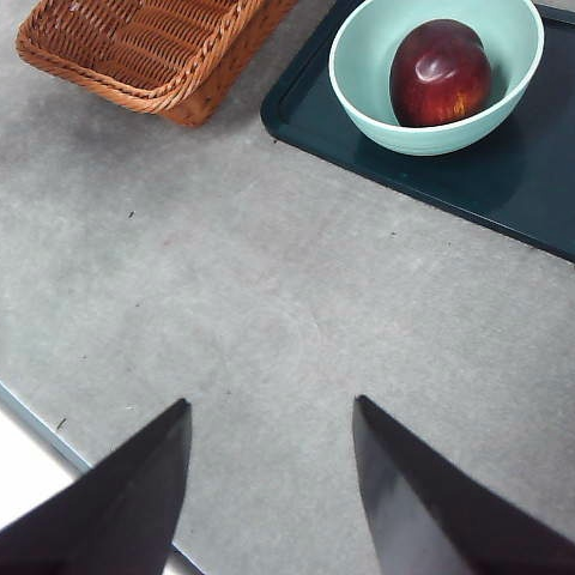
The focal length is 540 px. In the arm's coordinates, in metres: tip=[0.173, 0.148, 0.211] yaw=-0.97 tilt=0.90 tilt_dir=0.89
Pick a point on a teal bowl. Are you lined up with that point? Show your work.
Teal bowl: at (508, 24)
Where the gripper would land if it went straight down: (391, 502)
Error right in the picture: about 0.101 m
Error up in the picture: about 0.257 m
Picture right, in the arm's axes = (cos(yaw), sin(yaw)) = (cos(-0.97), sin(-0.97)) = (0.565, -0.825)
Picture up, in the arm's axes = (-sin(yaw), cos(yaw)) = (0.825, 0.565)
Move = error right * picture right + error up * picture up = 0.101 * (0.565, -0.825) + 0.257 * (0.825, 0.565) = (0.269, 0.062) m
New position = tip + move = (0.173, 0.148) + (0.269, 0.062) = (0.442, 0.210) m
Distance to move = sqrt(0.269^2 + 0.062^2) = 0.276 m
Lined up (within 0.02 m)? 0.276 >= 0.02, so no
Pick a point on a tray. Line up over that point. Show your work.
Tray: at (554, 180)
Where the gripper would land if it went straight down: (391, 502)
Error right in the picture: about 0.113 m
Error up in the picture: about 0.175 m
Picture right, in the arm's axes = (cos(yaw), sin(yaw)) = (cos(-0.97), sin(-0.97)) = (0.565, -0.825)
Picture up, in the arm's axes = (-sin(yaw), cos(yaw)) = (0.825, 0.565)
Move = error right * picture right + error up * picture up = 0.113 * (0.565, -0.825) + 0.175 * (0.825, 0.565) = (0.208, 0.006) m
New position = tip + move = (0.173, 0.148) + (0.208, 0.006) = (0.381, 0.154) m
Distance to move = sqrt(0.208^2 + 0.006^2) = 0.208 m
Lined up before the move (within 0.02 m)? 0.208 >= 0.02, so no
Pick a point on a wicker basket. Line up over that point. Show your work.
Wicker basket: at (168, 59)
Where the gripper would land if it went straight down: (391, 502)
Error right in the picture: about -0.147 m
Error up in the picture: about 0.344 m
Picture right, in the arm's axes = (cos(yaw), sin(yaw)) = (cos(-0.97), sin(-0.97)) = (0.565, -0.825)
Picture up, in the arm's axes = (-sin(yaw), cos(yaw)) = (0.825, 0.565)
Move = error right * picture right + error up * picture up = -0.147 * (0.565, -0.825) + 0.344 * (0.825, 0.565) = (0.201, 0.316) m
New position = tip + move = (0.173, 0.148) + (0.201, 0.316) = (0.374, 0.464) m
Distance to move = sqrt(0.201^2 + 0.316^2) = 0.375 m
Lined up before the move (within 0.02 m)? 0.375 >= 0.02, so no
